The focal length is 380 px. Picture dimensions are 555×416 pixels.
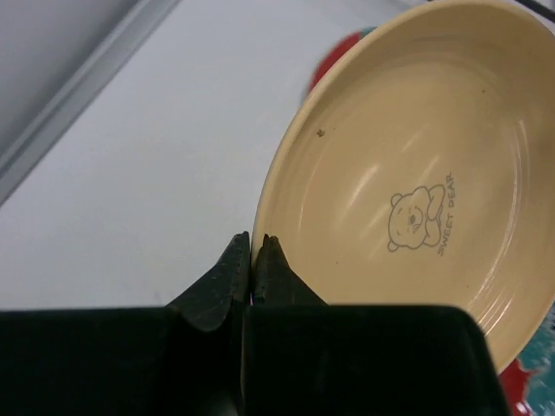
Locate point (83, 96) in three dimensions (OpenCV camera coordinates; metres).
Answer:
(-0.237, -0.137, 0.458)

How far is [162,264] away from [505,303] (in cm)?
33.8

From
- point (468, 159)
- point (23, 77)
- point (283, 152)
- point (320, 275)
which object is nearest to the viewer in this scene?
point (283, 152)

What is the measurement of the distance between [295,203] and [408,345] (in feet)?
0.409

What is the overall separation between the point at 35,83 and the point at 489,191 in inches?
18.75

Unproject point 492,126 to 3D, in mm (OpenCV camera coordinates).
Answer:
(111, -42, 194)

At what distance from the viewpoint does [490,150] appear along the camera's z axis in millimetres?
199

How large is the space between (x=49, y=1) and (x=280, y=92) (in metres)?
0.264

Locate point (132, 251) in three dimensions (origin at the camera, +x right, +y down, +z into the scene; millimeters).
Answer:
(-166, 50, 433)

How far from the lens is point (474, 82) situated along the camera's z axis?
18.1 cm

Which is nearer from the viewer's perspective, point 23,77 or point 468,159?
point 468,159

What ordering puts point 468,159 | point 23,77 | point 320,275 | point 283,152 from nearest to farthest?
point 283,152, point 320,275, point 468,159, point 23,77

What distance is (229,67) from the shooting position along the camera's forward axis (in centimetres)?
46.6

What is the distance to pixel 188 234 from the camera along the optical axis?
43.7cm

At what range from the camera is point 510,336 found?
21.2 centimetres

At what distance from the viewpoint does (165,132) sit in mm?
453

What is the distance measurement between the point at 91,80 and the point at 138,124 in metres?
0.084

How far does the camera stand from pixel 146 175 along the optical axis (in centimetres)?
44.6

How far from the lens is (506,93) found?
187mm

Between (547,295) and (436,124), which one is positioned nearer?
(436,124)

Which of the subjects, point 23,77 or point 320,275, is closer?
point 320,275

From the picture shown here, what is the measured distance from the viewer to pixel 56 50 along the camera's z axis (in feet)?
1.411

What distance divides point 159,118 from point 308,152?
1.144ft
